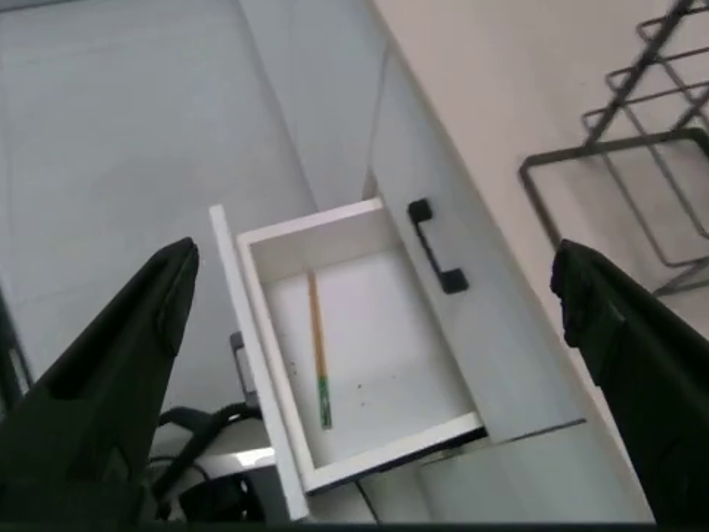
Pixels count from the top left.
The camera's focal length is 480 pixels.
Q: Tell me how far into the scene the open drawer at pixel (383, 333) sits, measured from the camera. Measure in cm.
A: 70.1
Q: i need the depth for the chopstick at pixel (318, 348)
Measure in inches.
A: 27.2
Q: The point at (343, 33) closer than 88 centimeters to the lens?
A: Yes.
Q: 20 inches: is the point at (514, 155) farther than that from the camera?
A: No.
